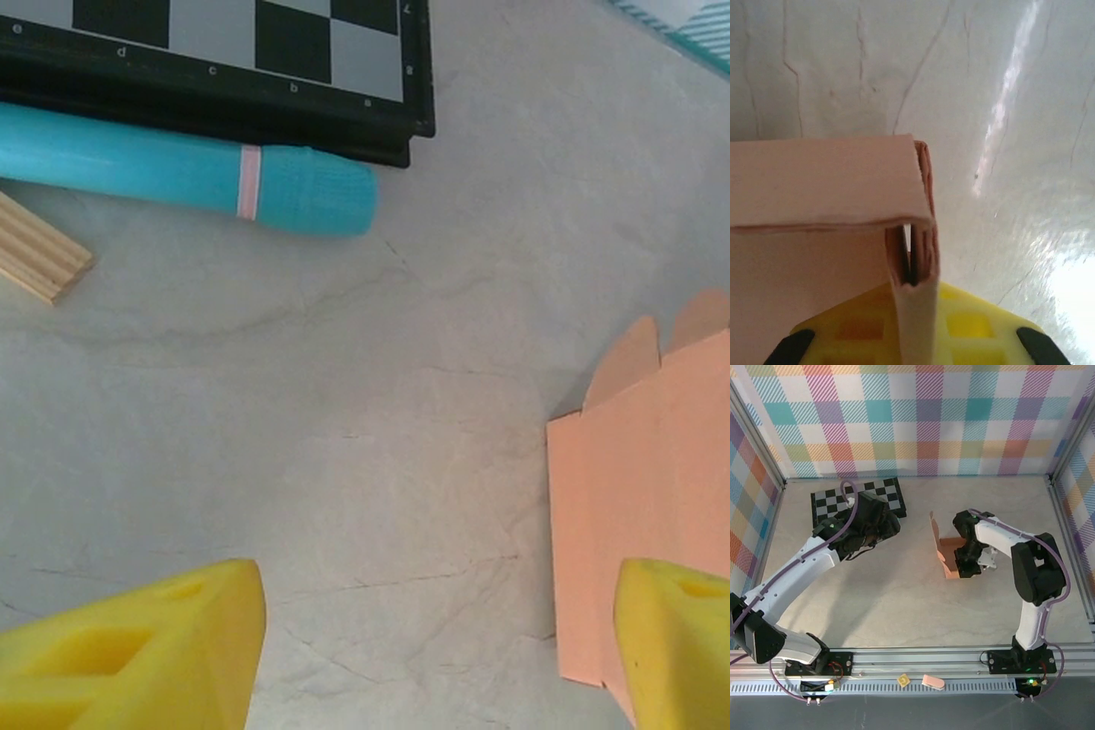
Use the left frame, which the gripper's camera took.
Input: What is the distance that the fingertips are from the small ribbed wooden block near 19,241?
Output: Approximately 27.1cm
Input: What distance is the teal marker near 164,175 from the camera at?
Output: Approximately 28.1cm
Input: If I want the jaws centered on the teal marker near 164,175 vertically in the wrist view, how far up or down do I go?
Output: Up 3.1cm
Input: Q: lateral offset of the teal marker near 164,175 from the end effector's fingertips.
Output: Left 12.9cm
